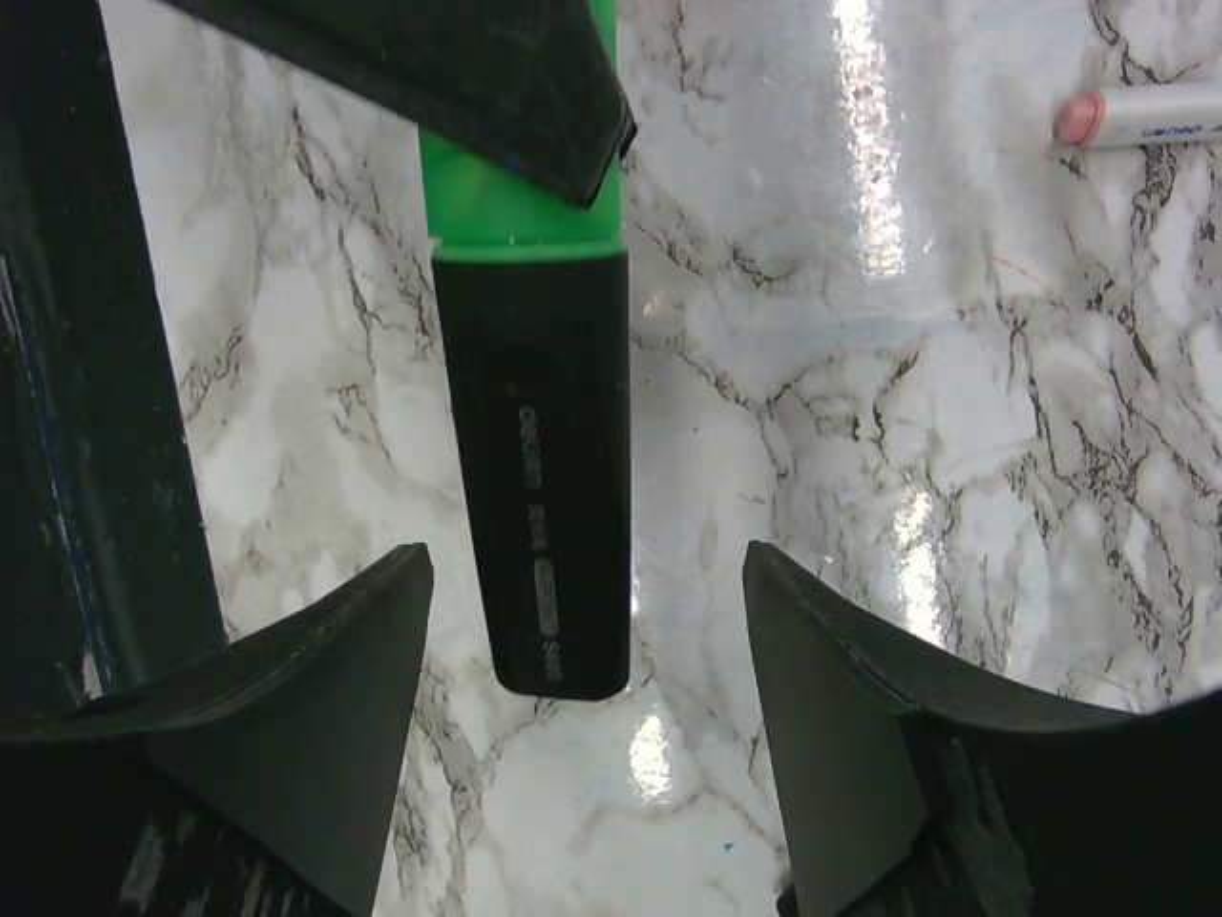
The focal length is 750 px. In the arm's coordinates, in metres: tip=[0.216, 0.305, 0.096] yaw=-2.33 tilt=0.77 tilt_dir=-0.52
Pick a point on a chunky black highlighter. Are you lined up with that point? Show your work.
Chunky black highlighter: at (531, 478)
Going straight down, the gripper lands at: (585, 561)
Error right in the picture ≈ 0.003 m
Error up in the picture ≈ 0.023 m
Picture right, in the arm's axes = (cos(yaw), sin(yaw)) = (cos(-2.33), sin(-2.33)) = (-0.688, -0.725)
Picture up, in the arm's axes = (-sin(yaw), cos(yaw)) = (0.725, -0.688)
Move = error right × picture right + error up × picture up = 0.003 × (-0.688, -0.725) + 0.023 × (0.725, -0.688) = (0.015, -0.018) m
Target = tip + move = (0.216, 0.305) + (0.015, -0.018) = (0.231, 0.287) m
Length of the move = √(0.015² + (-0.018)²) = 0.023 m
Lined up (within 0.02 m)? 0.023 ≥ 0.02, so no
